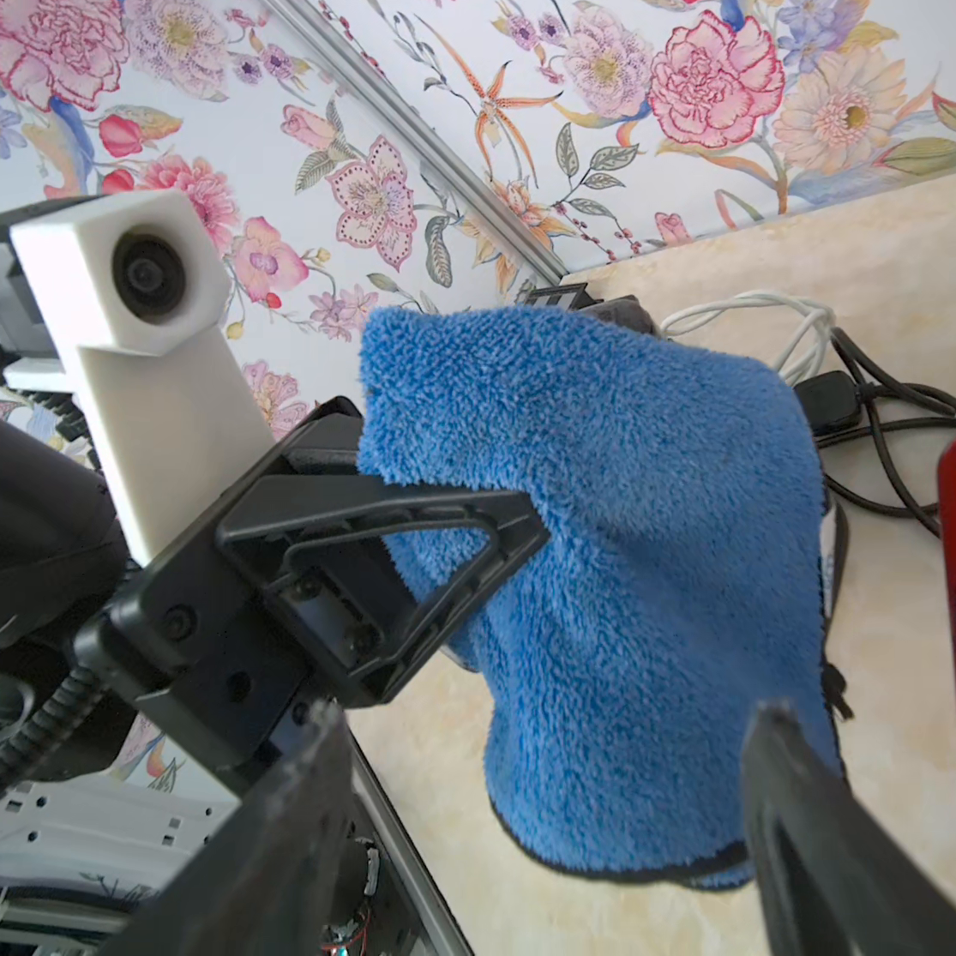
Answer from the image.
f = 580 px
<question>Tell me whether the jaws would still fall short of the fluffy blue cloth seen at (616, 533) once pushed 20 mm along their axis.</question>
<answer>yes</answer>
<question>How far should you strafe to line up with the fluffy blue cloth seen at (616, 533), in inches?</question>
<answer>0.6 to the right</answer>
